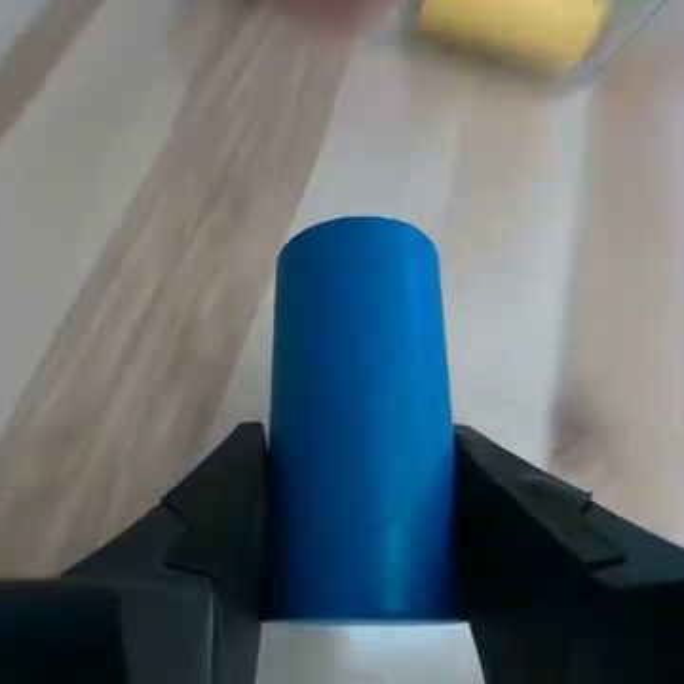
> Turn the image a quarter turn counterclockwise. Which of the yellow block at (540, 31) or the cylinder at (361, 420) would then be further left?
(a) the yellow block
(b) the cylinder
a
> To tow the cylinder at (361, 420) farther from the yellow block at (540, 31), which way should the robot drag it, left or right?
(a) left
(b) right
a
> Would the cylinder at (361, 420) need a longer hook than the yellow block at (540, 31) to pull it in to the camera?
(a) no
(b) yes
a
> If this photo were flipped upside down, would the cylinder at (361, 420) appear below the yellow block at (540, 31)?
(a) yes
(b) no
b
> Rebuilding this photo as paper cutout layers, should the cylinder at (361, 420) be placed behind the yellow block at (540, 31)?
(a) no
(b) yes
a
